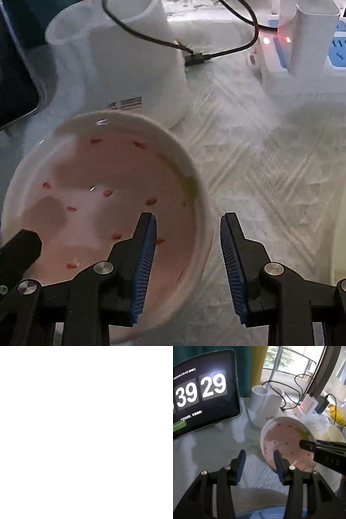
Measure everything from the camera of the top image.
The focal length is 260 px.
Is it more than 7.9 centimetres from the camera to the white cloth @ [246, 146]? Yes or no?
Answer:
yes
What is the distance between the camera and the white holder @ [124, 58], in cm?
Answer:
16.9 centimetres
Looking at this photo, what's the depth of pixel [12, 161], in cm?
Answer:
21.2 centimetres
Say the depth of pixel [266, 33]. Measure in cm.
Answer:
17.4 centimetres
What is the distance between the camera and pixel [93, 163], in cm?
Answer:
15.9 centimetres
